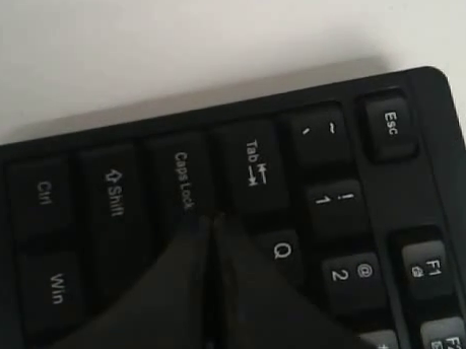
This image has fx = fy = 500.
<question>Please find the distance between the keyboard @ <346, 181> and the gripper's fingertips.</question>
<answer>approximately 44 mm</answer>
